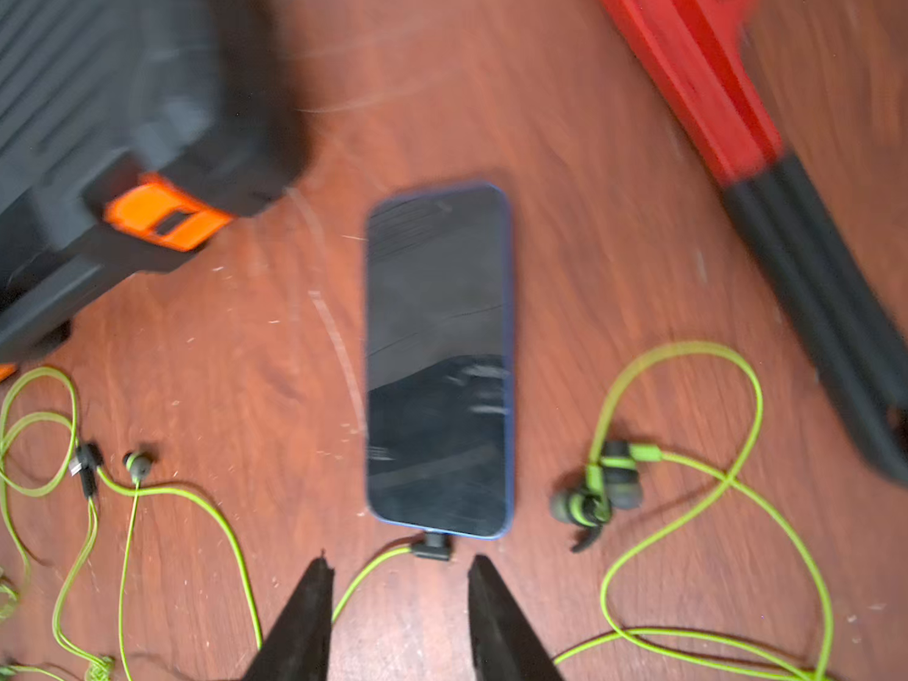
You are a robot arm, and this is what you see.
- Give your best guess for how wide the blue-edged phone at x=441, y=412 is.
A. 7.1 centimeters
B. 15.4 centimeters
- A.
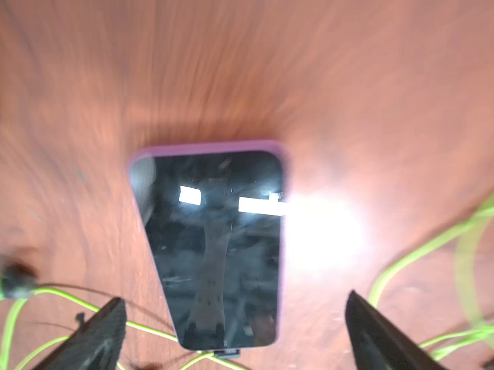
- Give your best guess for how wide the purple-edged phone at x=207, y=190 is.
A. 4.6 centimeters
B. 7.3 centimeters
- B.
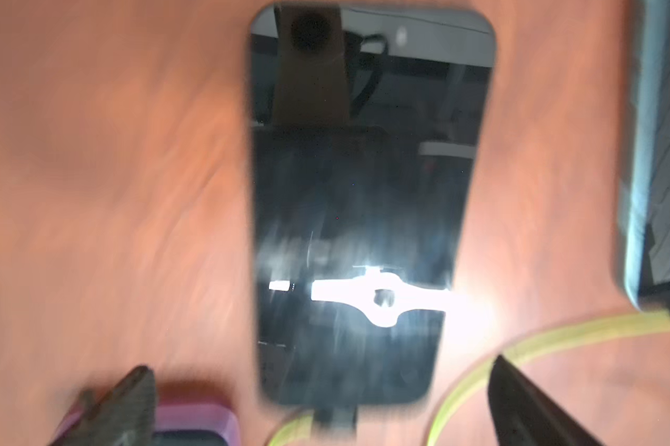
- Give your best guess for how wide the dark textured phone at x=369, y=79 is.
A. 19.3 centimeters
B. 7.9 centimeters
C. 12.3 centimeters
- B.
